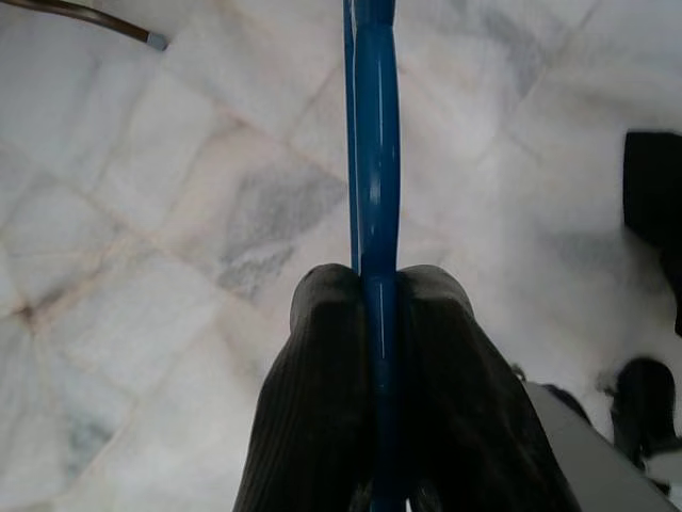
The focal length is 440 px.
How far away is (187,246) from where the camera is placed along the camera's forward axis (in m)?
0.684

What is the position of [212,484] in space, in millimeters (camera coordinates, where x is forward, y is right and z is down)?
(652, -208, 354)

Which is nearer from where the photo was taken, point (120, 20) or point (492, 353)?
point (492, 353)

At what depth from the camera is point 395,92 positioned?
86 millimetres

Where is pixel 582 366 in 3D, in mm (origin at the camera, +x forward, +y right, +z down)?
(598, 330, 157)

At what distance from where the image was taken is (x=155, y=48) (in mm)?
713

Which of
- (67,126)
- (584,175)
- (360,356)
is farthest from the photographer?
(67,126)

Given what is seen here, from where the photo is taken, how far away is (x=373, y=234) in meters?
0.081

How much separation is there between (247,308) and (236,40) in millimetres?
432

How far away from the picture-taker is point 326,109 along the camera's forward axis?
26.03 inches

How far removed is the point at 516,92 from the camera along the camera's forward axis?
627mm

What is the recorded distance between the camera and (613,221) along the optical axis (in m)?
0.601

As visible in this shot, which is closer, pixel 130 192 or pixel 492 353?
pixel 492 353

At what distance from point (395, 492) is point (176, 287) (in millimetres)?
675

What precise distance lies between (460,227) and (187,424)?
0.519 meters

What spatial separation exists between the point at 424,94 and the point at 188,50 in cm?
39.4

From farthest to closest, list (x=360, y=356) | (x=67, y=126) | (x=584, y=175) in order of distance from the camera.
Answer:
(x=67, y=126) > (x=584, y=175) > (x=360, y=356)

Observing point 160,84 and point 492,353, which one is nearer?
point 492,353

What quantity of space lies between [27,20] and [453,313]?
1.078 meters

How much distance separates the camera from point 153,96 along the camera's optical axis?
2.318ft

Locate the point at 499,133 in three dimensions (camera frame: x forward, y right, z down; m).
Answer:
(0.627, 0.223, -0.177)

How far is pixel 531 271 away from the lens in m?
0.614

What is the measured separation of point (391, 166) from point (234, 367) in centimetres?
64.3
